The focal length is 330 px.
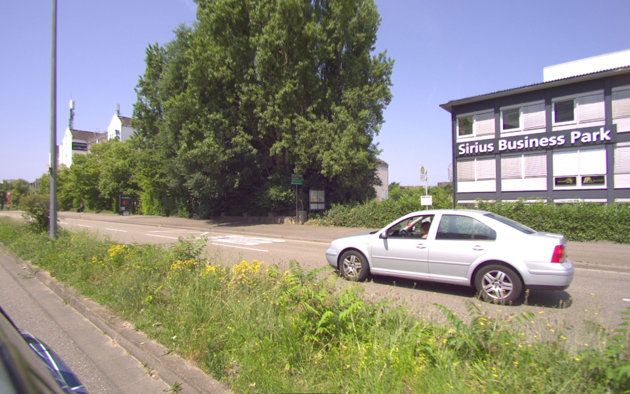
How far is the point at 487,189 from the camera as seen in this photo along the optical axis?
1024 inches

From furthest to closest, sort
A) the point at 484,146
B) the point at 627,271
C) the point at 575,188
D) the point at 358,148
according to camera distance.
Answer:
the point at 484,146
the point at 575,188
the point at 358,148
the point at 627,271

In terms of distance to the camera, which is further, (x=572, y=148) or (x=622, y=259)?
(x=572, y=148)

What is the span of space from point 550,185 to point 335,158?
16232mm

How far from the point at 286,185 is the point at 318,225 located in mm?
3830

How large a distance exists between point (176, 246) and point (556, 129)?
2579cm

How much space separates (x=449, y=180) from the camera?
1289 inches

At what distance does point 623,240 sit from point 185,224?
24.8 meters

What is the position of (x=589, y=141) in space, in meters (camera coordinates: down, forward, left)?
(-3.51, 21.86, -18.66)

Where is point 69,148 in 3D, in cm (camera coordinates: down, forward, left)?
(-1095, 7839, 5756)

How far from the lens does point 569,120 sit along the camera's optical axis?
86.0 ft

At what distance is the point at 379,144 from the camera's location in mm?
21401

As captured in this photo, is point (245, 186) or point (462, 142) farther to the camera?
point (462, 142)

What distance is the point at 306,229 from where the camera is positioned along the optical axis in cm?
1874

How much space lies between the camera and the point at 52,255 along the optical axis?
7021mm

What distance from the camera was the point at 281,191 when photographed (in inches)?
864

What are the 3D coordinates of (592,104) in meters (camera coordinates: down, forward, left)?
(-5.93, 21.96, -18.94)

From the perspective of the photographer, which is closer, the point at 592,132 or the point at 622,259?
the point at 622,259

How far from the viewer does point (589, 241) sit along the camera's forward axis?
4486 millimetres

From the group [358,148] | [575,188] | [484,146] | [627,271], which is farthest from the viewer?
[484,146]

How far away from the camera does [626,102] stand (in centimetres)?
2087

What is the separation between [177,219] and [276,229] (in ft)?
53.0

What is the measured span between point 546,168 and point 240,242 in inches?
889
